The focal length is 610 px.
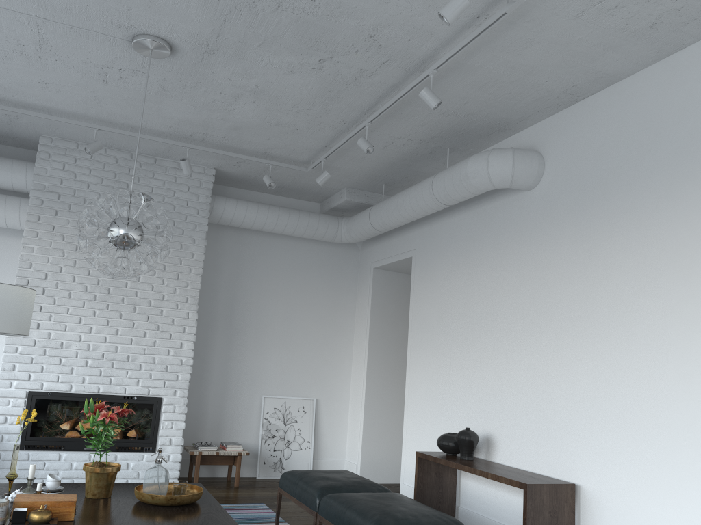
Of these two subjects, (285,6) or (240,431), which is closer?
(285,6)

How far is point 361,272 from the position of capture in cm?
747

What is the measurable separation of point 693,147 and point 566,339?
56.9 inches

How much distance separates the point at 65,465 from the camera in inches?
215

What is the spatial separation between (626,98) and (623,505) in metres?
2.52

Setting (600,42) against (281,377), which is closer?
(600,42)

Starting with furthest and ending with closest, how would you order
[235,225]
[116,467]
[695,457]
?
[235,225] > [116,467] > [695,457]

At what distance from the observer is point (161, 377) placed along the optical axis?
5883 mm

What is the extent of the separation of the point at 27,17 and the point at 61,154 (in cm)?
225

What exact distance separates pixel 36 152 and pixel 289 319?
3.22m

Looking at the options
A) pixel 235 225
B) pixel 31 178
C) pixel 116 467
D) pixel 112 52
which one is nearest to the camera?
pixel 116 467

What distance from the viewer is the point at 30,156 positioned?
6.23 meters

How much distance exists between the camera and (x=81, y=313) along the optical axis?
568cm

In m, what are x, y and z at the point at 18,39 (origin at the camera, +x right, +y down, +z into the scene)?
(-2.20, -1.48, 4.02)

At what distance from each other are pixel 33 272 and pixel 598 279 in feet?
15.7

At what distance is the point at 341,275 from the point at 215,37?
4.01 meters

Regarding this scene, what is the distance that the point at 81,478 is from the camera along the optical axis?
550 centimetres

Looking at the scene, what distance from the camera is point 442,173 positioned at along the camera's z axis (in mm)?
5122

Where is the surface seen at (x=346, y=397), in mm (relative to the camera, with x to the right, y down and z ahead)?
(-45, 1615, 7252)

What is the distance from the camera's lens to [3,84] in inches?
186

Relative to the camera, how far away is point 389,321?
7.17m

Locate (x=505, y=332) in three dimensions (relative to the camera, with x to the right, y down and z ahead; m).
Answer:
(1.21, 0.55, 4.74)

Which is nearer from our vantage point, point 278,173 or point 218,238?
point 278,173
